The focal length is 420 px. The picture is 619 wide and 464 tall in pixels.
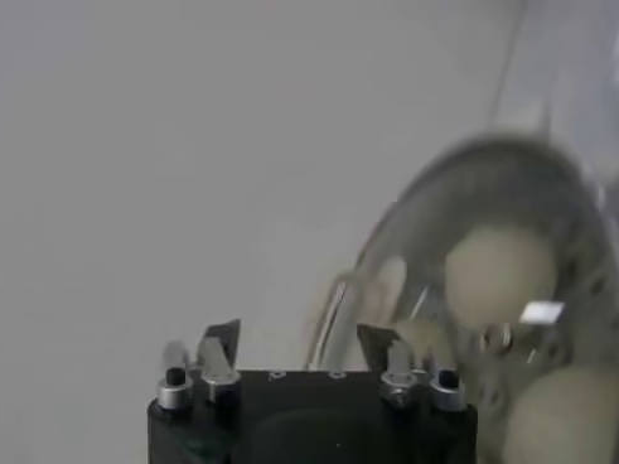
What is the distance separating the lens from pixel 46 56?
1.695ft

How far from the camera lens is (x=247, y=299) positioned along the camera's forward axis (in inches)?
22.27

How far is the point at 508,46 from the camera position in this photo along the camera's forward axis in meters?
0.764

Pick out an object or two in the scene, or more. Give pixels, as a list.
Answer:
- steamer [598, 241]

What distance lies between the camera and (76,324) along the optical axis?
49.7 centimetres

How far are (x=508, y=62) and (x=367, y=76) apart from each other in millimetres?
284

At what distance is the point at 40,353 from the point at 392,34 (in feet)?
2.270

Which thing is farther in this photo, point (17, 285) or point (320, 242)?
point (320, 242)

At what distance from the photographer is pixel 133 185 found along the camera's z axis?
1.756ft

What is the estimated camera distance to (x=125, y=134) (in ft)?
1.767

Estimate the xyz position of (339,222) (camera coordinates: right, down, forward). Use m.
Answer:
(0.043, -0.014, 0.619)

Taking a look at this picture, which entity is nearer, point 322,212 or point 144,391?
point 144,391

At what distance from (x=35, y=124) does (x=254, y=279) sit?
0.348 meters

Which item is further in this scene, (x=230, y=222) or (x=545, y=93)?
(x=545, y=93)

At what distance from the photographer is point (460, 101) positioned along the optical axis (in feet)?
2.347

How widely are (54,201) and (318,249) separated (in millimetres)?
357

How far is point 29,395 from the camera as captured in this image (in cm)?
47.3

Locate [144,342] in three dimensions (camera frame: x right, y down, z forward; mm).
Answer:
(-214, 142, 519)
